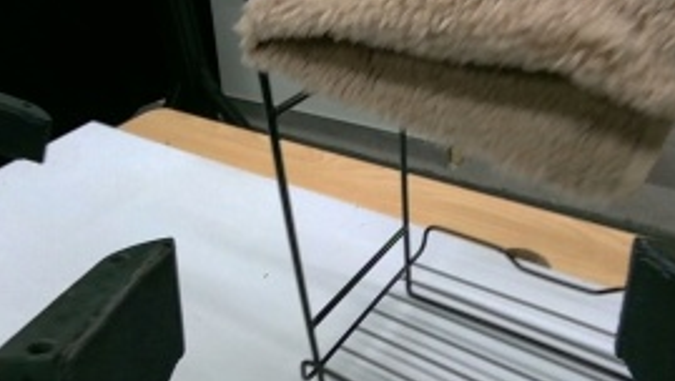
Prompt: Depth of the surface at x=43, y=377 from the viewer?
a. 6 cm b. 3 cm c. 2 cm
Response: a. 6 cm

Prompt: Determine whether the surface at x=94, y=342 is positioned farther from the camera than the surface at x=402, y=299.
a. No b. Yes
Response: a. No

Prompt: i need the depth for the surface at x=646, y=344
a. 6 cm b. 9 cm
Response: b. 9 cm

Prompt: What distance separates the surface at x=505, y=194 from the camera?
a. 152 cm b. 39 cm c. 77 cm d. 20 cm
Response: a. 152 cm

